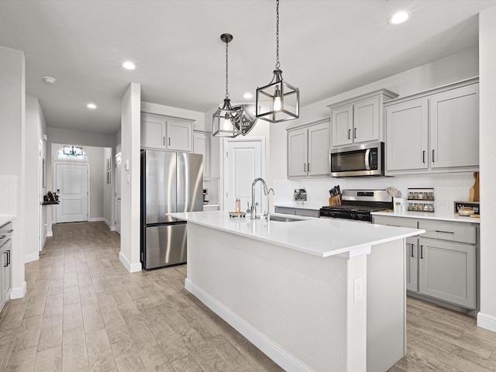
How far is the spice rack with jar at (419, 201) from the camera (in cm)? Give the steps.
Endpoints: (406, 200), (434, 200)
Physical size ≈ 33.9 cm
Size in the image = 434 − 406 = 28 px
Focal length ≈ 280 px
Depth = focal length × physical size / size in the image = 280 × 33.9 / 28 = 339.0 cm
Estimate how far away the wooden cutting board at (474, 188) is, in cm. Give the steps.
Endpoints: (474, 172), (474, 202)
Physical size ≈ 30.9 cm
Size in the image = 202 − 172 = 30 px
Depth = focal length × physical size / size in the image = 280 × 30.9 / 30 = 288.4 cm
